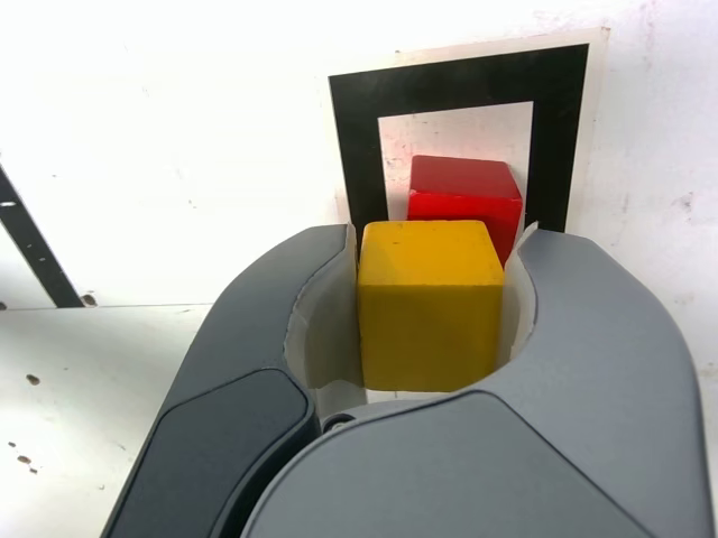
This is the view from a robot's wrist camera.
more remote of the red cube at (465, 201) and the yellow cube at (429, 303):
red cube
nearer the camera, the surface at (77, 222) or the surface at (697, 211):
surface at (697, 211)
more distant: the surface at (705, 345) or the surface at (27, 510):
surface at (27, 510)
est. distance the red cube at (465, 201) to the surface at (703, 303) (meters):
0.15
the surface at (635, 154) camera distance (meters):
0.18
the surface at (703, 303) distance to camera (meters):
0.21
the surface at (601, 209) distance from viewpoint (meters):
0.19
